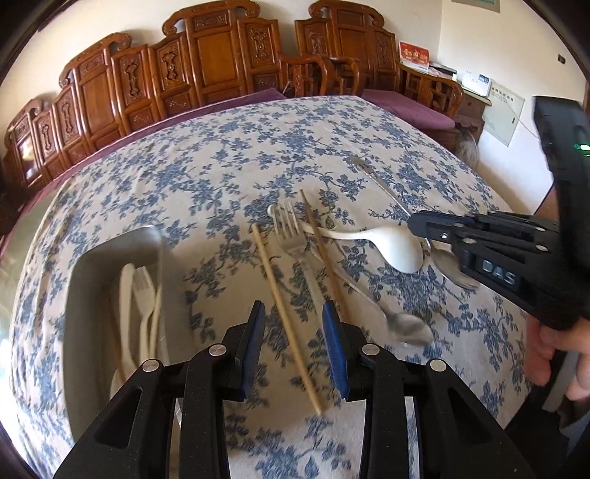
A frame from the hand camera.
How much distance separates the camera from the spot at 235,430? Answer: 12.6 cm.
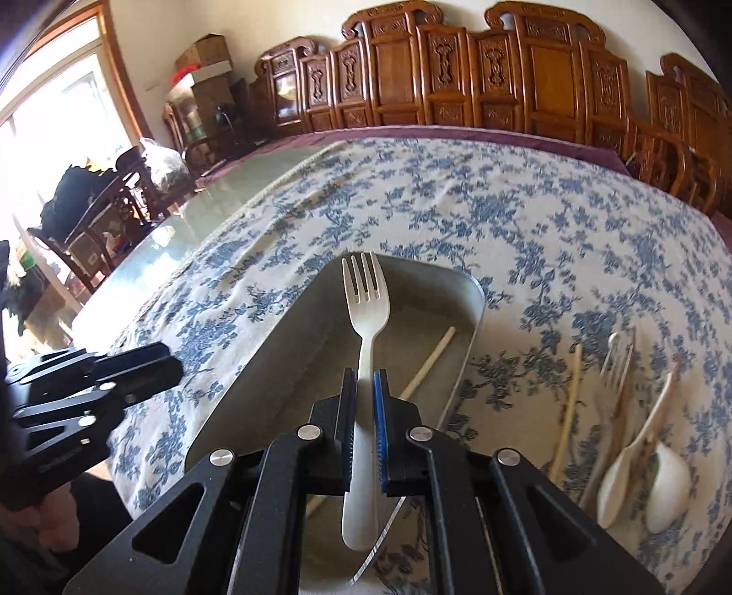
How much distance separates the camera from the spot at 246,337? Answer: 25.9 cm.
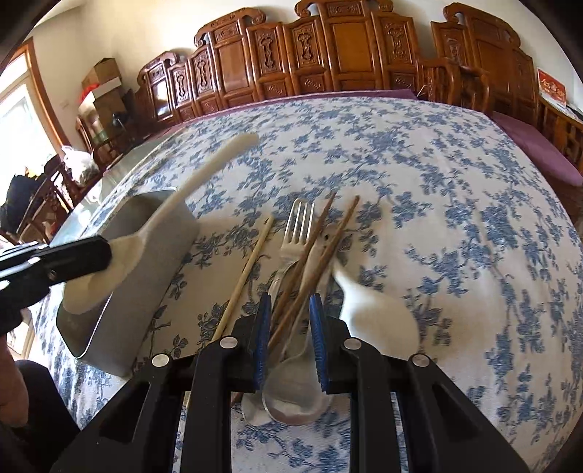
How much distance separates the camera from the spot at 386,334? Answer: 11.7 cm.
